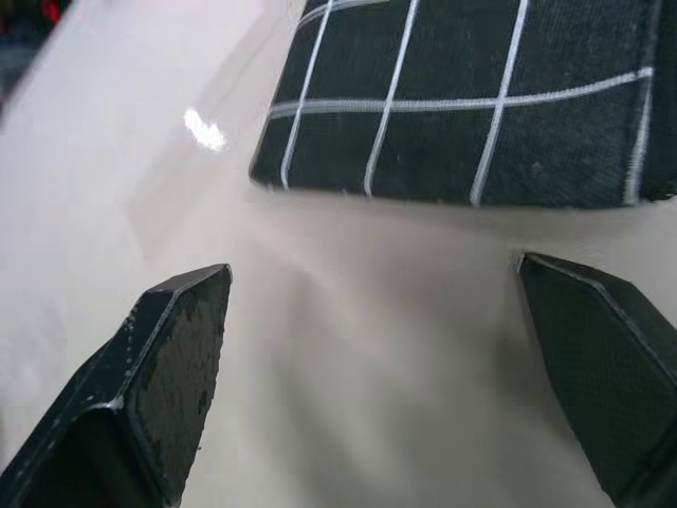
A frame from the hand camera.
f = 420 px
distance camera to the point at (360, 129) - 125 mm
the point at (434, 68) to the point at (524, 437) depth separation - 25 mm
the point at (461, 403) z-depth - 95 mm
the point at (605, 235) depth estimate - 84 mm
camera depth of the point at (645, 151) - 78 mm
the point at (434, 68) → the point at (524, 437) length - 91 mm
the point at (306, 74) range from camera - 147 mm
